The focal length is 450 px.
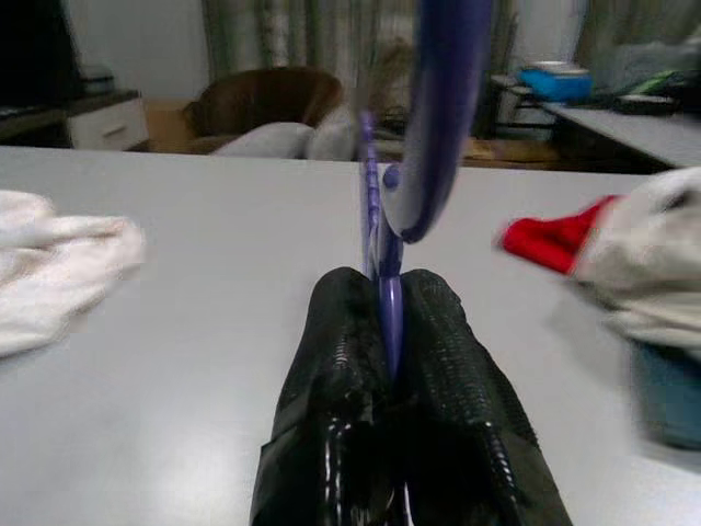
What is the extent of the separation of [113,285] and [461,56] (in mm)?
386

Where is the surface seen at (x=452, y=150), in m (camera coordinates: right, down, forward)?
(0.014, -0.015, 0.062)

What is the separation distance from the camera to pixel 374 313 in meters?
0.078

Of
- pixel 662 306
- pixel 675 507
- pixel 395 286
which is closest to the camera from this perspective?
pixel 395 286

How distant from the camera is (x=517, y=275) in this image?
0.408 m

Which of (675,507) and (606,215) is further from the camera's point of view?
(606,215)

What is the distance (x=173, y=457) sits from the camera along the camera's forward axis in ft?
0.760

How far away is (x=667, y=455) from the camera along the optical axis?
0.242 meters

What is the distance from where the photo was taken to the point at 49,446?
236mm

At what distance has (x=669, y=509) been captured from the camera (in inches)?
8.53

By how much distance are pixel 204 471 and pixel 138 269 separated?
0.774 feet

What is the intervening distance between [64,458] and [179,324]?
0.117m

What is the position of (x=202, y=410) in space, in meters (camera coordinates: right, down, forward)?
(-0.087, 0.088, 0.259)

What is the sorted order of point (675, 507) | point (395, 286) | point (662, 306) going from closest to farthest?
point (395, 286) < point (675, 507) < point (662, 306)

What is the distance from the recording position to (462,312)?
8.0cm

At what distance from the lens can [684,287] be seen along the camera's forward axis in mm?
312

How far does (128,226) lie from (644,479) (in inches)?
18.89

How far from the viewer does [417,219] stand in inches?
2.44

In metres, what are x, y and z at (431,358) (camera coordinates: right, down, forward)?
(0.012, 0.015, 0.066)

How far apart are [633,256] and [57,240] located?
0.495m

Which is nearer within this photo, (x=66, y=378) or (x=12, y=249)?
(x=66, y=378)

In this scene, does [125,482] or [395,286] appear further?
[125,482]

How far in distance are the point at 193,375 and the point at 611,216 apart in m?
0.361
